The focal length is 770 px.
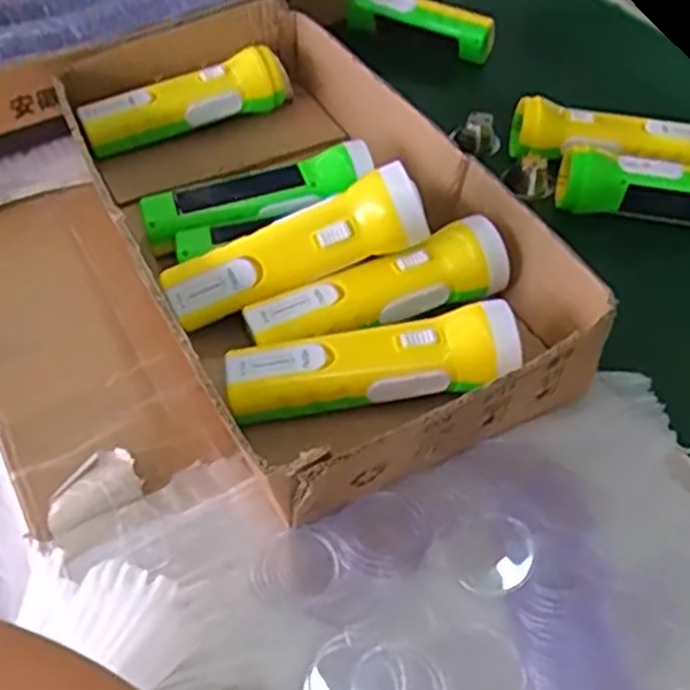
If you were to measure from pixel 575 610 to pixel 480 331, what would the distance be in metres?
0.15

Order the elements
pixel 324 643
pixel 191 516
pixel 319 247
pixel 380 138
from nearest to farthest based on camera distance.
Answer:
pixel 324 643
pixel 191 516
pixel 319 247
pixel 380 138

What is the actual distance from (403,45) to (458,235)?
1.143 feet

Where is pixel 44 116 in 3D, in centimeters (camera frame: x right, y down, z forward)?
(-23.2, -17.6, 59.3)

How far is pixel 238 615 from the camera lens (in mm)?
372

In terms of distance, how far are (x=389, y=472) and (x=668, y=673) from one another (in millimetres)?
160

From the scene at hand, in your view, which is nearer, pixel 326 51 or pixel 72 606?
pixel 72 606

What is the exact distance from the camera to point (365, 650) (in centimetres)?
36.2

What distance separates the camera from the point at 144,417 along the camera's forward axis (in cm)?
45.7

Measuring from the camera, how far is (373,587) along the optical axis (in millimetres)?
381

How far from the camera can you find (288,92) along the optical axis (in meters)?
0.62

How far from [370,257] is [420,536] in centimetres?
17.5

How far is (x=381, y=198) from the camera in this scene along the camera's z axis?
458 mm

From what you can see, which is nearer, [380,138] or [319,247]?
[319,247]

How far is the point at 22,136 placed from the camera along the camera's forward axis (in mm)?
593

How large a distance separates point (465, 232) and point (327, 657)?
26.4 cm

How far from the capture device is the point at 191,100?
1.940 feet

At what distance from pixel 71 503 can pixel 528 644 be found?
0.25m

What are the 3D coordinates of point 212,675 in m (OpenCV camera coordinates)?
(-0.060, 0.151, 0.349)

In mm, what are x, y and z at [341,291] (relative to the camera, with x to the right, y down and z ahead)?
(-2, -33, 466)

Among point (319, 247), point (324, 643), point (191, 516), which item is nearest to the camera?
point (324, 643)

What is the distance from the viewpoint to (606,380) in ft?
1.55
